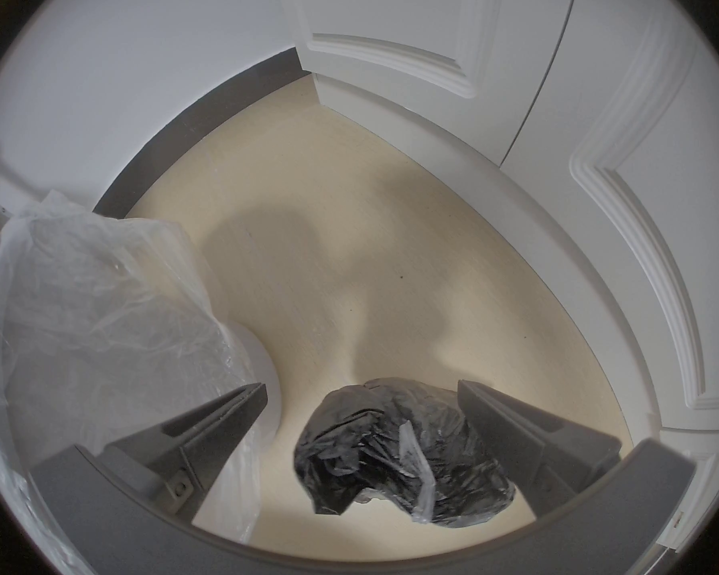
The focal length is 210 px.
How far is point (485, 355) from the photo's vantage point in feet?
0.670

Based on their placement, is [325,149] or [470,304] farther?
[325,149]

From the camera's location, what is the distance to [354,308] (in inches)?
9.24

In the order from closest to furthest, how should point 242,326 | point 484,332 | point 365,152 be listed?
point 484,332 < point 242,326 < point 365,152

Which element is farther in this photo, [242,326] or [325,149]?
[325,149]

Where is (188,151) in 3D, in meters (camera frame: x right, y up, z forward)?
(-0.444, 0.349, 0.378)

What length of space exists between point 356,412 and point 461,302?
0.641 feet

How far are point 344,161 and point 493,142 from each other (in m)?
0.220

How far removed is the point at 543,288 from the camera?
21.4 centimetres

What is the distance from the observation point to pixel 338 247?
256 millimetres

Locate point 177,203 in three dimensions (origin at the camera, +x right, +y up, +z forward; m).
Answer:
(-0.377, 0.172, 0.325)

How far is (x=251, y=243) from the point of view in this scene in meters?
0.273

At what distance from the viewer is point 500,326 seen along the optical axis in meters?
0.210

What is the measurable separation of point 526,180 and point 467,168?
81 millimetres

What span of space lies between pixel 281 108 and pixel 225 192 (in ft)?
0.854

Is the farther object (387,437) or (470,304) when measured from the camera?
(470,304)

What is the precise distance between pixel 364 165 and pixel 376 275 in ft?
0.591

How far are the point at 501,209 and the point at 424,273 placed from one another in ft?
0.401

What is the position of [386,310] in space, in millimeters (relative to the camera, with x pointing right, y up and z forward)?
(30, -26, 230)

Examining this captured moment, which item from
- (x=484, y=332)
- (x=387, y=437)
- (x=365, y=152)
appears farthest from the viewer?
(x=365, y=152)

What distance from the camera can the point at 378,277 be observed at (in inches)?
9.49

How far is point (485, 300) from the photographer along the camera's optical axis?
0.220 m

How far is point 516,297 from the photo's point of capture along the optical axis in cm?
21.6
